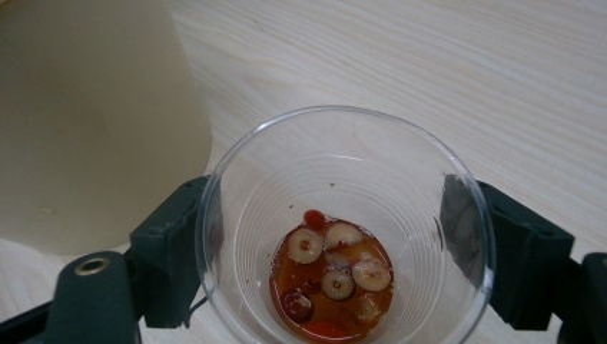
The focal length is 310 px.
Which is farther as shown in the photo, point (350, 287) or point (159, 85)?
point (159, 85)

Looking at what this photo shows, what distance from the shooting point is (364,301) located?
10.3cm

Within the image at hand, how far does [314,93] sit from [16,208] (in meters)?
0.176

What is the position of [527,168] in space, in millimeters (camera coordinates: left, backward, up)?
(-136, -187, 2)

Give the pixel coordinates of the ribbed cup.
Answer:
[344, 230]

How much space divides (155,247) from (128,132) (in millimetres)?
91

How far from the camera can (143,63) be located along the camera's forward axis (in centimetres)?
12.6

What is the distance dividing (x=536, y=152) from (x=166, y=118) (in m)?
0.216

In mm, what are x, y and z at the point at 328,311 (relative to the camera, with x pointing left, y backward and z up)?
(-8, -102, -46)

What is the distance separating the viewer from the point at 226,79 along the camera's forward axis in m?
0.238

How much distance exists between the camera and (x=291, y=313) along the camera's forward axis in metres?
0.102

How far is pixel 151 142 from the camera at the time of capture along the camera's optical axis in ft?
0.490

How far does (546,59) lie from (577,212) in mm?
129

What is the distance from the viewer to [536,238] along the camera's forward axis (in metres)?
0.063

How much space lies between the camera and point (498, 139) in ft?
0.651

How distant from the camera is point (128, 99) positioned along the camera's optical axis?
0.126 m

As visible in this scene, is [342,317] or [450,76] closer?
[342,317]

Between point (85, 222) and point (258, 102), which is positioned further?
point (258, 102)
